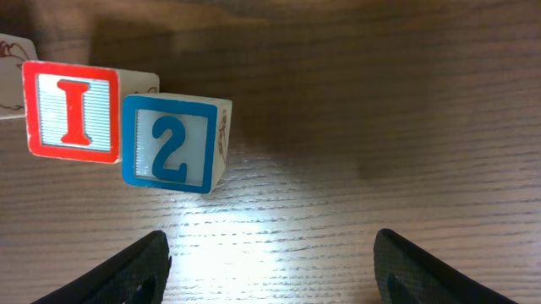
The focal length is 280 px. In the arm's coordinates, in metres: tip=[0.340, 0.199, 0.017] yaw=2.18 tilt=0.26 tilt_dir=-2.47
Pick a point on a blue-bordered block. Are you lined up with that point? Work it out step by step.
Blue-bordered block: at (175, 125)
Spot straight below the gripper: (269, 217)
Error right in the picture ≈ -0.027 m
Error up in the picture ≈ 0.043 m
Picture right, in the arm's axes = (cos(yaw), sin(yaw)) = (cos(2.18), sin(2.18)) = (-0.572, 0.820)
Picture up, in the arm's axes = (-sin(yaw), cos(yaw)) = (-0.820, -0.572)
Move = error right × picture right + error up × picture up = -0.027 × (-0.572, 0.820) + 0.043 × (-0.820, -0.572) = (-0.020, -0.047) m
Goal = tip + move = (0.340, 0.199) + (-0.020, -0.047) = (0.320, 0.152) m
Distance to move = √((-0.020)² + (-0.047)²) = 0.051 m
Lined up (within 0.02 m)? 0.051 ≥ 0.02, so no
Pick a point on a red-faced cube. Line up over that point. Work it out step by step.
Red-faced cube: at (76, 94)
Spot straight below the gripper: (269, 217)
Error right in the picture ≈ -0.058 m
Error up in the picture ≈ 0.054 m
Picture right, in the arm's axes = (cos(yaw), sin(yaw)) = (cos(2.18), sin(2.18)) = (-0.572, 0.820)
Picture up, in the arm's axes = (-sin(yaw), cos(yaw)) = (-0.820, -0.572)
Move = error right × picture right + error up × picture up = -0.058 × (-0.572, 0.820) + 0.054 × (-0.820, -0.572) = (-0.011, -0.078) m
Goal = tip + move = (0.340, 0.199) + (-0.011, -0.078) = (0.329, 0.121) m
Distance to move = √((-0.011)² + (-0.078)²) = 0.079 m
Lined up before moving (within 0.02 m)? 0.079 ≥ 0.02, so no
